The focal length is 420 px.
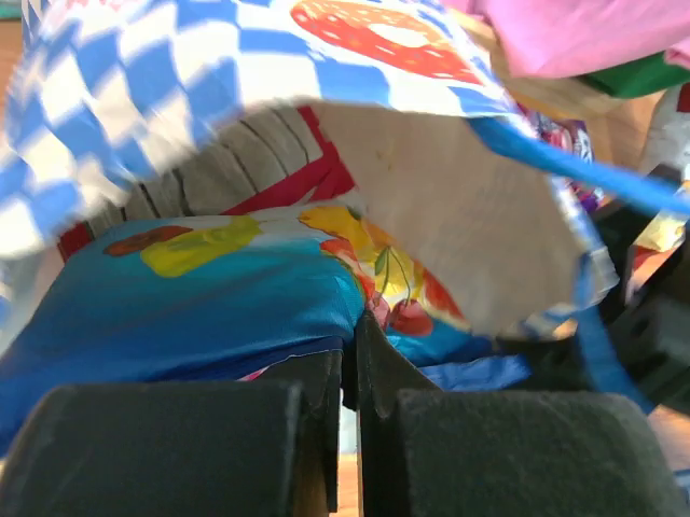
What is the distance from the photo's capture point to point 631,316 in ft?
0.48

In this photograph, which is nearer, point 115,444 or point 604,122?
point 115,444

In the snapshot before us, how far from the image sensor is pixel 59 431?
3.2 cm

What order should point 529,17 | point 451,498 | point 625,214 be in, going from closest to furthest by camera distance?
point 451,498
point 625,214
point 529,17

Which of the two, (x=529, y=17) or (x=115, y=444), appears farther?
(x=529, y=17)

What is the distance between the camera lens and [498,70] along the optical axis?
49.5 centimetres

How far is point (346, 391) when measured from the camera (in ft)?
0.35

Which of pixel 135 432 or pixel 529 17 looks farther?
pixel 529 17

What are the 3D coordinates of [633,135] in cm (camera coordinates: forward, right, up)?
(65.4, 44.3, 20.0)

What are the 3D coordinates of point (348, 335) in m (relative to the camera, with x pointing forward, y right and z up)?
(0.111, -0.001, -0.019)

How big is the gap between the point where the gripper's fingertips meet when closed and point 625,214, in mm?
172

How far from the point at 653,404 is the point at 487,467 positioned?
14.5cm

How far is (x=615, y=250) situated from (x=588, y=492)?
0.24 m

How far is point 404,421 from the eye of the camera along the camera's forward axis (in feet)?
0.11

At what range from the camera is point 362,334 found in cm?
11.2

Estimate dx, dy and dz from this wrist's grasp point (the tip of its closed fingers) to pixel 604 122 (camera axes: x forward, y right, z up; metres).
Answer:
(0.472, 0.378, 0.228)

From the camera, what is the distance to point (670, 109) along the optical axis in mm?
517

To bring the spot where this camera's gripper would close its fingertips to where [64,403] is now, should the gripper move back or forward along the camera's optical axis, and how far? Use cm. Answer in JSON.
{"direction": "back", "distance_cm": 11.6}

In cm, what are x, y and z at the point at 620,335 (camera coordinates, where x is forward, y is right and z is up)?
(14.6, 9.4, -2.6)

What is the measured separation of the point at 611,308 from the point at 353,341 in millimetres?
173

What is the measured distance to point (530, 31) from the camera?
0.44m

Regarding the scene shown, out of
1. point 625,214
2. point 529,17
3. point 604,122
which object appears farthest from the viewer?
point 604,122

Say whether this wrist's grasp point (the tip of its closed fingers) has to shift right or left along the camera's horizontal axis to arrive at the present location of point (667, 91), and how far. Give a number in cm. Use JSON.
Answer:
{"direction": "right", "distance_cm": 40.0}

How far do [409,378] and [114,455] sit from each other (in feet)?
0.20

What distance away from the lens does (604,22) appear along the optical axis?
1.302 feet

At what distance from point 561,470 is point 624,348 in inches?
5.34
